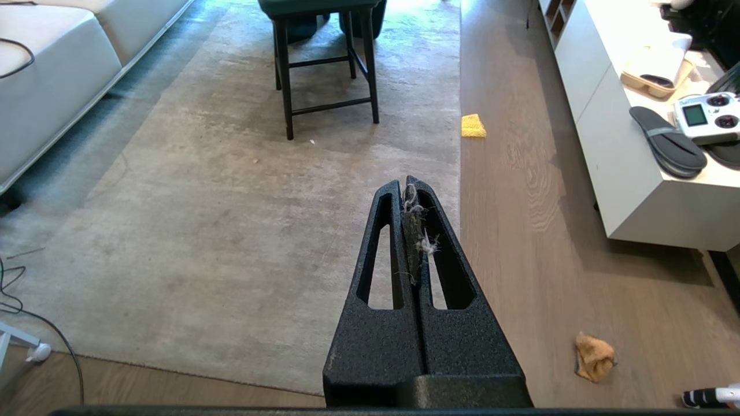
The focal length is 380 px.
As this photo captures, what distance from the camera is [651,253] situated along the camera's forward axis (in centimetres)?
133.7

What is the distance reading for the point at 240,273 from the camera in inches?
49.60

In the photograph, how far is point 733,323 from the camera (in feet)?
3.89

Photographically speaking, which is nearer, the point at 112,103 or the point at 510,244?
the point at 510,244

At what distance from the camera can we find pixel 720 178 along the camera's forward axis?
1.00m

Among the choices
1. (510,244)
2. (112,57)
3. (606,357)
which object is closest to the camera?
(606,357)

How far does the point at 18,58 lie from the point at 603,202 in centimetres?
206.8

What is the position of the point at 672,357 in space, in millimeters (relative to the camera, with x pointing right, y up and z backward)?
(915, -429, -1115)

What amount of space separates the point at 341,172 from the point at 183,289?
71.8 centimetres

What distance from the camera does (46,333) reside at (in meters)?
1.13

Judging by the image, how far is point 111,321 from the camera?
1.15 metres

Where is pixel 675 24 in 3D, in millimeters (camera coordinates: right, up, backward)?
(1243, 774, -1498)

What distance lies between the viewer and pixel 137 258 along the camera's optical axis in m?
1.28

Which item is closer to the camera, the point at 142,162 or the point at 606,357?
the point at 606,357

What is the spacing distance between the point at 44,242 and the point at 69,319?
1.158 feet

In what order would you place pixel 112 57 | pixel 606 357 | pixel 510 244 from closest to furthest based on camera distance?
pixel 606 357, pixel 510 244, pixel 112 57

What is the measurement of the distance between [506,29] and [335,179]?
1610 millimetres

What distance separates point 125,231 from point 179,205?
0.664ft

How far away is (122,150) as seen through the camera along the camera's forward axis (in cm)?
159.3

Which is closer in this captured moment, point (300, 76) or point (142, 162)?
point (142, 162)

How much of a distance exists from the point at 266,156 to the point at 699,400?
1.60 meters

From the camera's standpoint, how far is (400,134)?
1684mm

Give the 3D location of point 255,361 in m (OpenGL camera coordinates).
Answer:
(-0.332, -0.427, -1.092)
